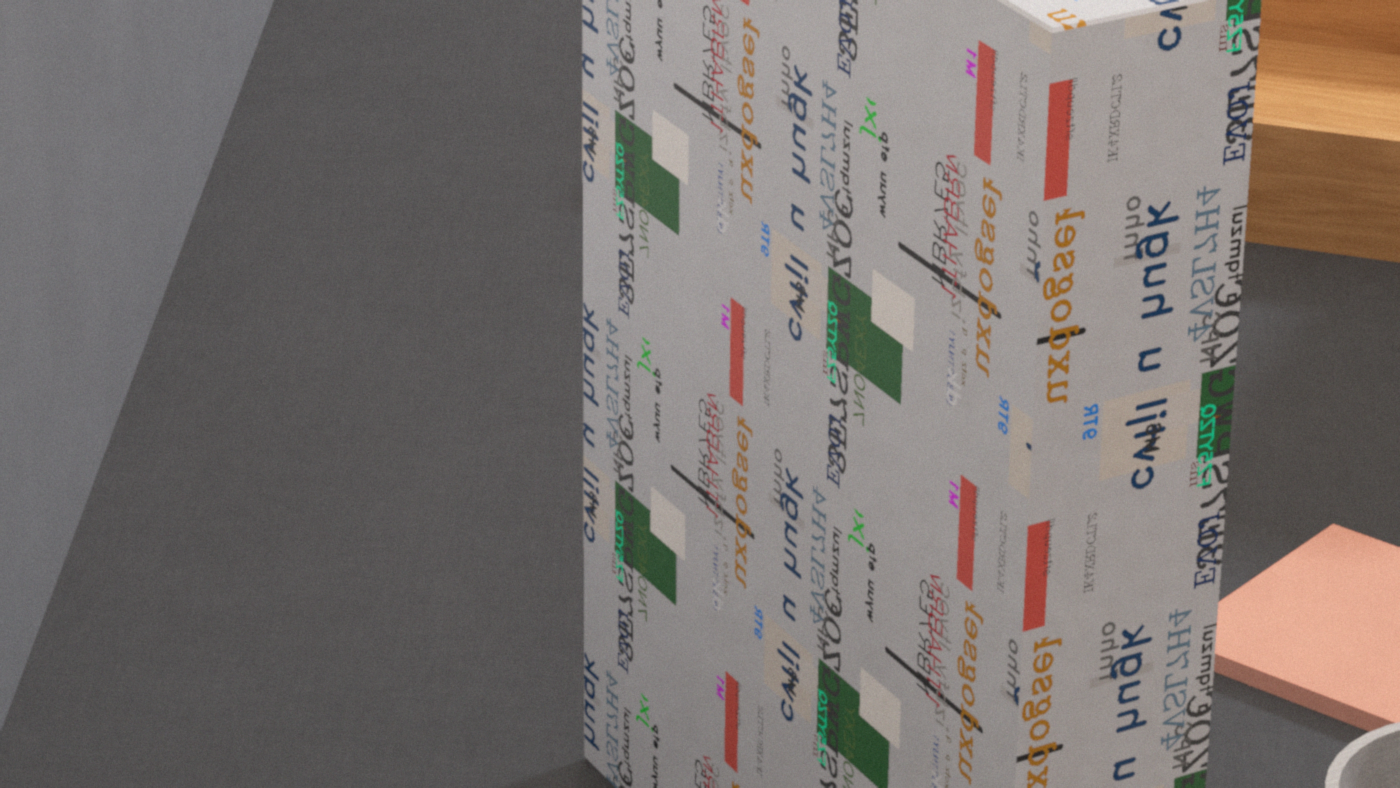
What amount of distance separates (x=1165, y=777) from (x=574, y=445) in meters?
0.39

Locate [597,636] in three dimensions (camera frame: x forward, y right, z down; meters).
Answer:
(1.161, -0.027, 0.064)

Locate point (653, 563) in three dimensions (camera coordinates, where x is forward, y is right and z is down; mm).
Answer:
(1121, -12, 43)

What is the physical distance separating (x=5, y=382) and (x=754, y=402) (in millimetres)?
243

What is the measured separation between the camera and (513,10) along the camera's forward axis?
1672 millimetres

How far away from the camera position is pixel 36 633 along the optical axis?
1243mm

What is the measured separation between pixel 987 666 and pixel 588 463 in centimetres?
19.4

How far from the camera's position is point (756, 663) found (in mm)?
1081

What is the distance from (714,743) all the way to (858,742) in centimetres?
7.8

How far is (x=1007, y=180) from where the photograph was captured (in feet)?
3.04

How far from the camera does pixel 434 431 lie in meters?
1.36

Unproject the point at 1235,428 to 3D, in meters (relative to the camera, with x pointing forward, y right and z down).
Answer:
(1.365, 0.166, 0.011)

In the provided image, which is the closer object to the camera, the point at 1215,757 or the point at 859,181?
the point at 859,181

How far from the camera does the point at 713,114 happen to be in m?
1.04

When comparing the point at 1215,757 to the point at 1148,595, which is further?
the point at 1215,757

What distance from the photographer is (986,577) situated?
3.183ft

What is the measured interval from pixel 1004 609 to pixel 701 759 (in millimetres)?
174

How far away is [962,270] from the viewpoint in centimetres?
95.1

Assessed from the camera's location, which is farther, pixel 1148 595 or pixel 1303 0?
pixel 1303 0

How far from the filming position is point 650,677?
3.732 feet

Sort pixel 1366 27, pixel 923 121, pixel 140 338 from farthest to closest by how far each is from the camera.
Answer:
pixel 1366 27, pixel 140 338, pixel 923 121

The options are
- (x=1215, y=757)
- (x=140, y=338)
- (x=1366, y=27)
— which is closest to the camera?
(x=1215, y=757)

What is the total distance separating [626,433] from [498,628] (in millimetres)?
147
